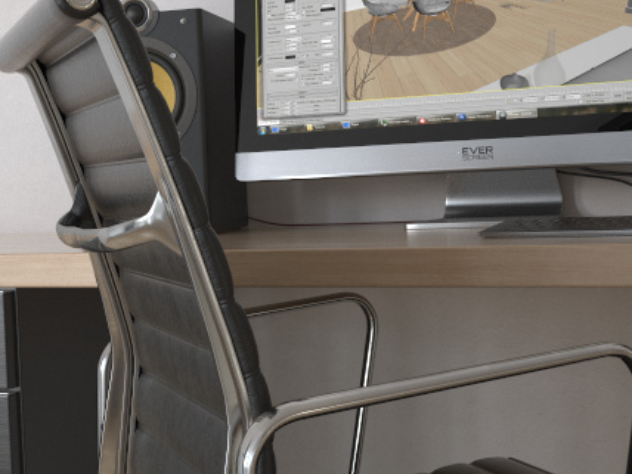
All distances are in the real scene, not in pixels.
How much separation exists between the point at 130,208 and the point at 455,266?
0.35 metres

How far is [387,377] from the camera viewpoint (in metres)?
2.04

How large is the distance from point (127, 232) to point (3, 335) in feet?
2.07

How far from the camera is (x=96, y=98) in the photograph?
3.86 ft

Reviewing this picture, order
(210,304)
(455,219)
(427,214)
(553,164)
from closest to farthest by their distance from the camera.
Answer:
(210,304) → (553,164) → (455,219) → (427,214)

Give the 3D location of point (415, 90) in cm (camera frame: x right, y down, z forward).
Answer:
(14, -20, 181)

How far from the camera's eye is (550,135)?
1.75m

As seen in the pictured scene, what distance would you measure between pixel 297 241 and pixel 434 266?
10.8 inches

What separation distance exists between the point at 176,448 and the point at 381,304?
822 mm

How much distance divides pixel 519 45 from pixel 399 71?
0.17 metres

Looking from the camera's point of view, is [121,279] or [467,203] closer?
[121,279]

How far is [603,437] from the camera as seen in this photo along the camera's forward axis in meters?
1.91

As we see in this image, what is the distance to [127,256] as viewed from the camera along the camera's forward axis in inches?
51.5

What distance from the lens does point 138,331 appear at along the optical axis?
4.57ft

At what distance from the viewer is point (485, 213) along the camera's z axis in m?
1.92

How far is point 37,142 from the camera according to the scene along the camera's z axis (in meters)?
2.30

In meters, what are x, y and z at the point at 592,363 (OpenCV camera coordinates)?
(0.39, 0.18, 1.91)

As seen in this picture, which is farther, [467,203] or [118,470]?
[467,203]

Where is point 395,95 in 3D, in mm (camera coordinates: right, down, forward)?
(108, -196, 1821)

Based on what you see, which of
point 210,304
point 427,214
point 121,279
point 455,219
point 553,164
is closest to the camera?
point 210,304

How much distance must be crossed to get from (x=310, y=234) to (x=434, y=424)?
0.41 m

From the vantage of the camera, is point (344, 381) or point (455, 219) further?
point (344, 381)

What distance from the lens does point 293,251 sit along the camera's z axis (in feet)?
4.70
